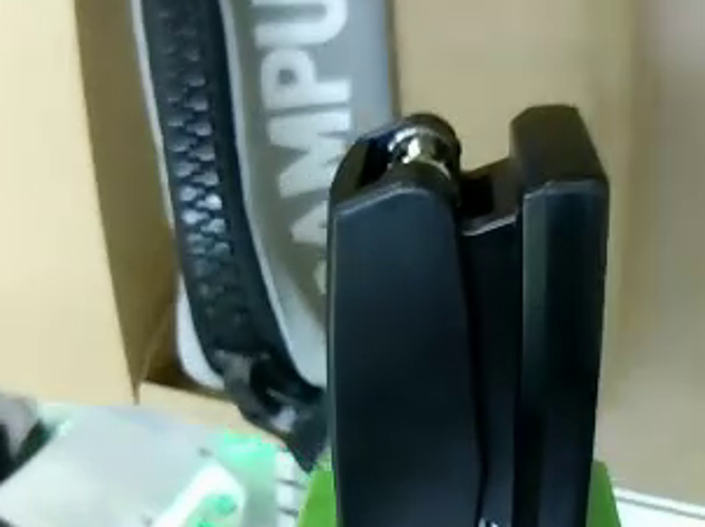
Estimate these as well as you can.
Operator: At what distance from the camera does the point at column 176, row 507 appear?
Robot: 23.3 inches
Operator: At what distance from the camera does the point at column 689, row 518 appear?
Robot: 19.6 inches
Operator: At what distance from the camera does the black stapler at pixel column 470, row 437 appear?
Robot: 4.2 inches
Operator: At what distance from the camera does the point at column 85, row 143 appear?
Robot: 12.1 inches
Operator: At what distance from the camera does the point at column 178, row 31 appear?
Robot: 10.2 inches
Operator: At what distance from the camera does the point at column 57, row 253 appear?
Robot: 13.0 inches
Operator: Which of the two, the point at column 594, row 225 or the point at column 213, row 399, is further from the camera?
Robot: the point at column 213, row 399
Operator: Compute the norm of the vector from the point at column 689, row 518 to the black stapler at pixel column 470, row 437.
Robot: 18.1 inches
